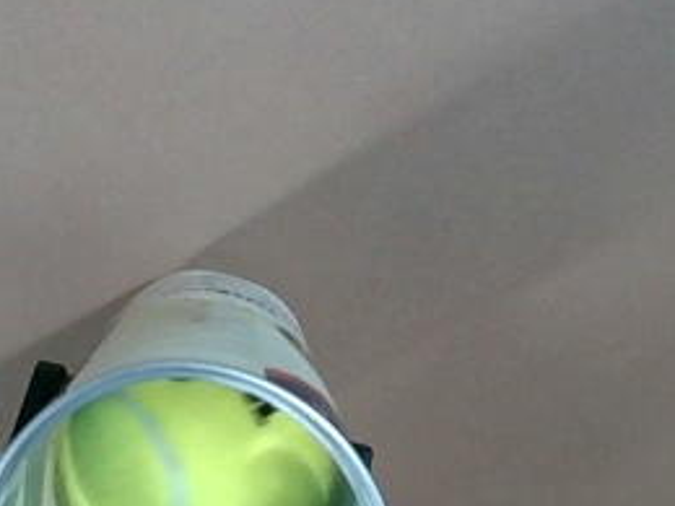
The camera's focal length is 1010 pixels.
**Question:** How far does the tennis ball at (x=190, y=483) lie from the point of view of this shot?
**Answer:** 20.8 centimetres

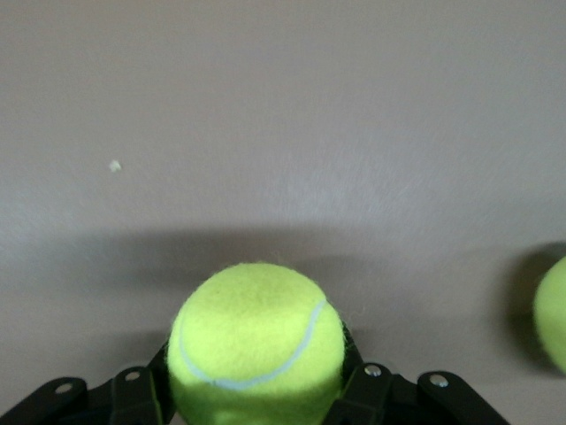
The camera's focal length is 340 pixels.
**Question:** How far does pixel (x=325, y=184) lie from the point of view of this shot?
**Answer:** 17.5 centimetres

